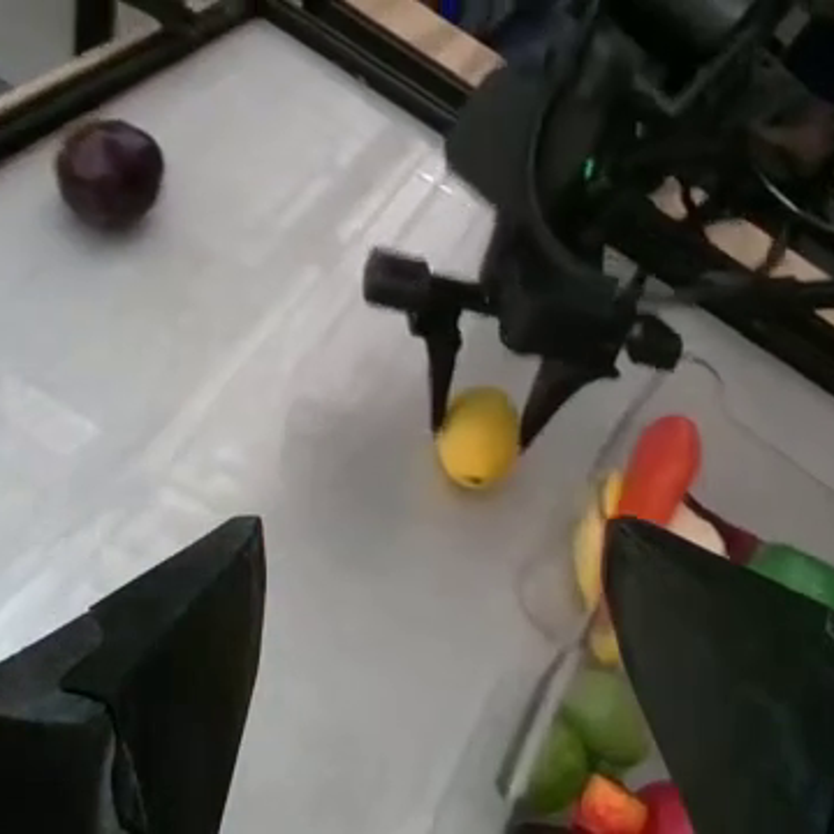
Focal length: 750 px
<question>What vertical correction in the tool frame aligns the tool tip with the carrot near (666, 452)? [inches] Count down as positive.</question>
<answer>4.3</answer>
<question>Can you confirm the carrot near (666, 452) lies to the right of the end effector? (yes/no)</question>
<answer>Yes</answer>
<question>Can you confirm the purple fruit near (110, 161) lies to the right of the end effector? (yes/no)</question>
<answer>No</answer>
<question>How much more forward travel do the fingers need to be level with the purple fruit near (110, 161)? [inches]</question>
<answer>15.2</answer>
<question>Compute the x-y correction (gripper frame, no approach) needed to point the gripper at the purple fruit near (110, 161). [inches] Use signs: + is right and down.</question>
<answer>[-6.6, -2.0]</answer>
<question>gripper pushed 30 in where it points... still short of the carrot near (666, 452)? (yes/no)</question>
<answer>No</answer>
